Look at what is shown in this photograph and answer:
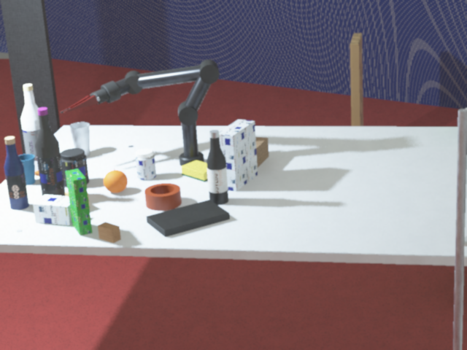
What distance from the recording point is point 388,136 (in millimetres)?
3598

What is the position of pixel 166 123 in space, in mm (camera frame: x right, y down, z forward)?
(-423, -322, 6279)

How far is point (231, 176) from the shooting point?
3.181m

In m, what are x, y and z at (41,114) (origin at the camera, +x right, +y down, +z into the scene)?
(-0.596, -0.187, 3.123)

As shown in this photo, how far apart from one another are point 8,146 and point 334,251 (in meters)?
1.078

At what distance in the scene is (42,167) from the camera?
10.382ft

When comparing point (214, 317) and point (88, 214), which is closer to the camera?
point (88, 214)

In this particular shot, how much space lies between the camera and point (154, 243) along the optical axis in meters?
2.862

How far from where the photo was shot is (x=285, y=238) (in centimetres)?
284.0

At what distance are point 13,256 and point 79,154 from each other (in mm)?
1461

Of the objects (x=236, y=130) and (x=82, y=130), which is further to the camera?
(x=82, y=130)

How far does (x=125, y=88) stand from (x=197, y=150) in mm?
327

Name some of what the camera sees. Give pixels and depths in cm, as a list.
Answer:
- sponge (195, 170): 330.2 cm
- bottle (49, 158): 315.1 cm

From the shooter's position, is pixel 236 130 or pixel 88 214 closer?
pixel 88 214

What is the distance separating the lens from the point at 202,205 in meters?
3.051

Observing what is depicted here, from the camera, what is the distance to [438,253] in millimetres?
2695

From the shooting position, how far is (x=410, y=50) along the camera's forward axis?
6252mm

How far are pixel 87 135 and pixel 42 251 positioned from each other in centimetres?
74.6
